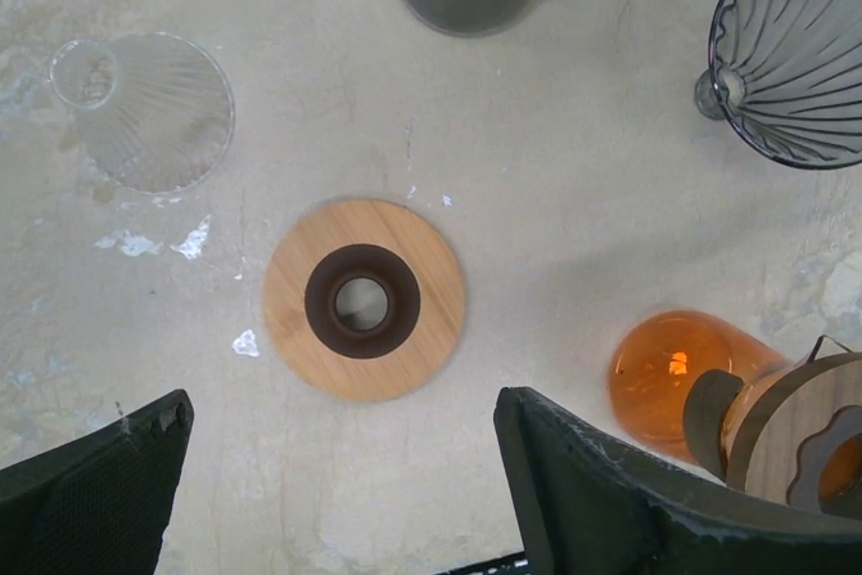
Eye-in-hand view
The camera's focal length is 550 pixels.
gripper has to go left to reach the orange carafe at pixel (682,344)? No
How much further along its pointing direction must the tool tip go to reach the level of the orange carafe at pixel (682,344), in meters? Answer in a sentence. Counting only the direction the gripper points, the orange carafe at pixel (682,344) is ahead of the jaw tips by 0.126 m.
